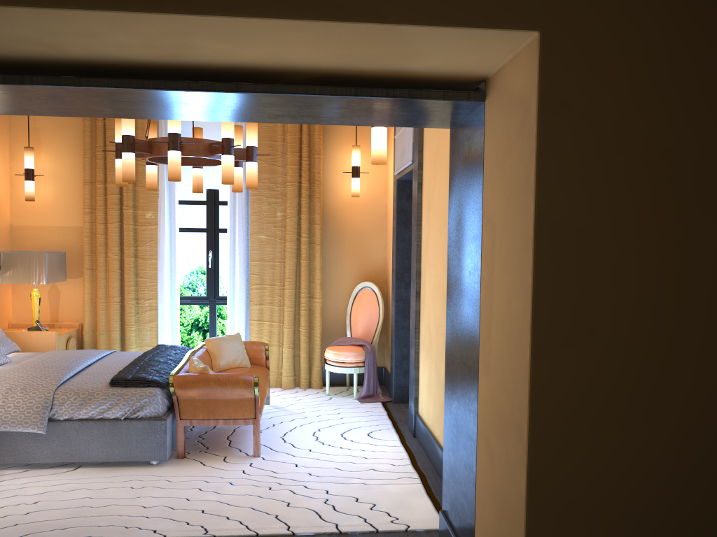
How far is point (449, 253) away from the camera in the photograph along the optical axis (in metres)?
3.05

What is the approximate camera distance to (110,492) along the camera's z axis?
12.4ft

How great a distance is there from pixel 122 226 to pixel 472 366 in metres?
4.80

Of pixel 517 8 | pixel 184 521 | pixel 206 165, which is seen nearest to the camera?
pixel 517 8

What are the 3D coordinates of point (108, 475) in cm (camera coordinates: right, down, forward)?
(-163, 127, 406)

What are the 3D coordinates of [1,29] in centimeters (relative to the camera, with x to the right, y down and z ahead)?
(-113, -80, 196)

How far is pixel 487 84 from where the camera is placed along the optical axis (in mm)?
2445

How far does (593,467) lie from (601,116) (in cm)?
113

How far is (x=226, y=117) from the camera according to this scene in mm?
2851

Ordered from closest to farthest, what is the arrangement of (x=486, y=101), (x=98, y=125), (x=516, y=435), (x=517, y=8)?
(x=517, y=8), (x=516, y=435), (x=486, y=101), (x=98, y=125)

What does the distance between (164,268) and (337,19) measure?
4.96 metres

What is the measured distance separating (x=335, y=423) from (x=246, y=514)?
1867 millimetres

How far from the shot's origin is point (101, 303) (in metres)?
6.29

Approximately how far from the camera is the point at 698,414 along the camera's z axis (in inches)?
80.5

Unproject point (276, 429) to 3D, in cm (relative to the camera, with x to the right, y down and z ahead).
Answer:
(-67, 122, 509)

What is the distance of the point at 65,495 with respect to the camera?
3.72 metres

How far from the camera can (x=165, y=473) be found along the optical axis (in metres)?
4.10

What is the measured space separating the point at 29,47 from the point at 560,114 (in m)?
1.80

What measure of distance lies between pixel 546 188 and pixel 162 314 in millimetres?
5200

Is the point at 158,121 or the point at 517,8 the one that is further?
the point at 158,121

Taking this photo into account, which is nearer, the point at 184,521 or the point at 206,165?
the point at 184,521

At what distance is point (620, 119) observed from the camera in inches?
77.1

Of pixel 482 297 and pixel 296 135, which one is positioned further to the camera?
pixel 296 135
